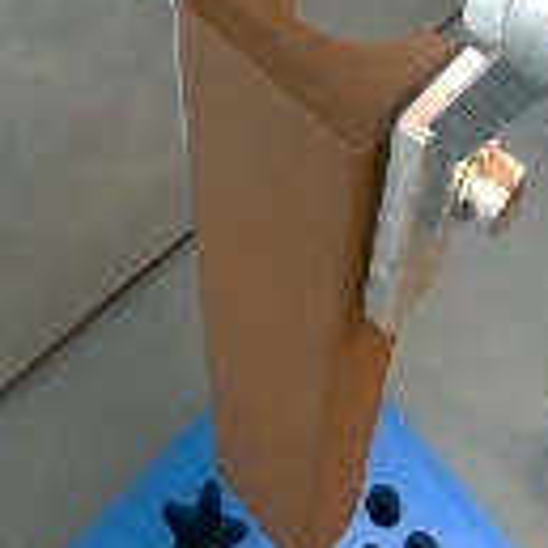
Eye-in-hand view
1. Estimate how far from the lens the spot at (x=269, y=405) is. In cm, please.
The z-distance from the camera to the spot at (x=269, y=405) is 17.9 cm.
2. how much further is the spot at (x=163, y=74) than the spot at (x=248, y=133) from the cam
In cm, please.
Along the optical axis, the spot at (x=163, y=74) is offset behind the spot at (x=248, y=133) by 33.4 cm.
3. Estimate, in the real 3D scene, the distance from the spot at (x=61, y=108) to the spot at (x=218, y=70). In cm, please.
A straight line from the spot at (x=61, y=108) to the spot at (x=218, y=70) would be 32.9 cm long.
